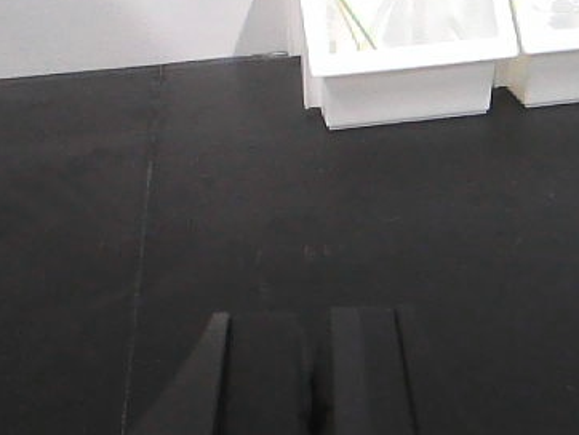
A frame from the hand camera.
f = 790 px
**The surface at 475,50 — depth?**
57.7 cm.

**How far away from the viewer does the surface at 386,243 sit?**
47.5 cm.

**What's nearer the camera in this picture, the surface at 407,370 or the surface at 325,82?**
The surface at 407,370.

**From the camera, how far is the surface at 373,344?**
10.5 cm.

**The surface at 458,197 is how far from the camera?**
51.4 cm.

